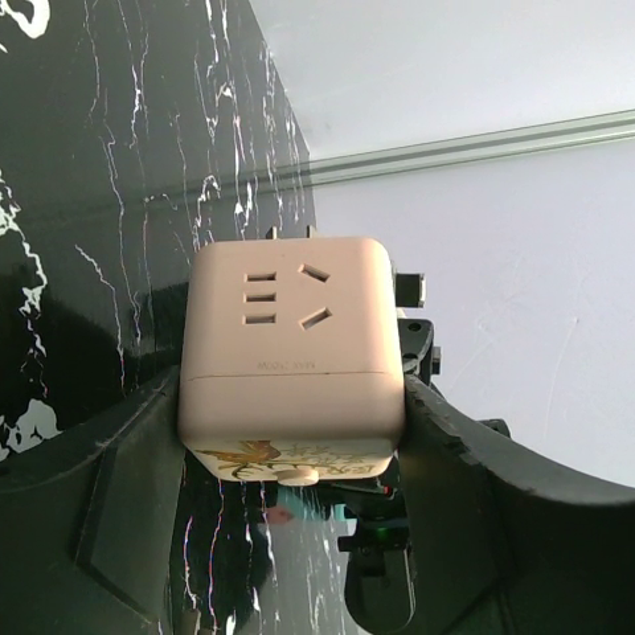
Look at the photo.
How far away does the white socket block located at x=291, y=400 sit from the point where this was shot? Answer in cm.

12.1cm

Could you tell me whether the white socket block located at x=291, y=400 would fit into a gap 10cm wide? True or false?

True

